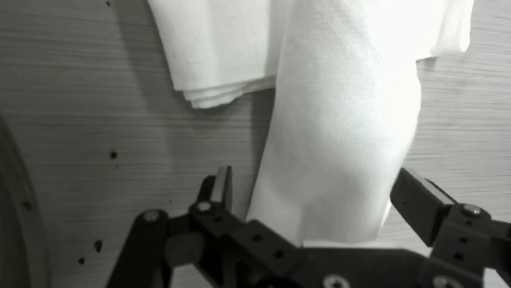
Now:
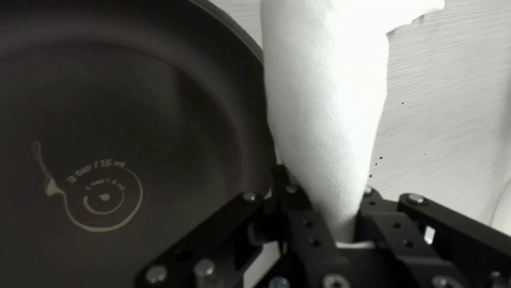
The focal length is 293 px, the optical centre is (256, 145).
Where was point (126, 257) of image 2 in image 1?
out of view
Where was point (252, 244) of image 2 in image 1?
on the gripper
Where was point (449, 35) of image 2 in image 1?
[476, 95]
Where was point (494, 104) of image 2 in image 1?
out of view
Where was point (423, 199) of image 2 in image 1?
on the gripper
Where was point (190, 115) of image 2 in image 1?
out of view
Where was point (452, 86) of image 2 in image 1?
[469, 180]
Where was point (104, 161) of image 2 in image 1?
out of view
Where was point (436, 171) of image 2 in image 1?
out of view
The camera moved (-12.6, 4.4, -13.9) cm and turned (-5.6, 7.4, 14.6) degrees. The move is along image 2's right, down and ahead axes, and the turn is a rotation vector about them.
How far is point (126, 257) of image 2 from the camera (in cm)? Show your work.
In image 1: out of view, so can't triangulate
Estimated depth ≈ 25.5 cm
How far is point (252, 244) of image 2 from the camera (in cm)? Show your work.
In image 1: it moves with the camera, so can't triangulate
Estimated depth ≈ 12.0 cm
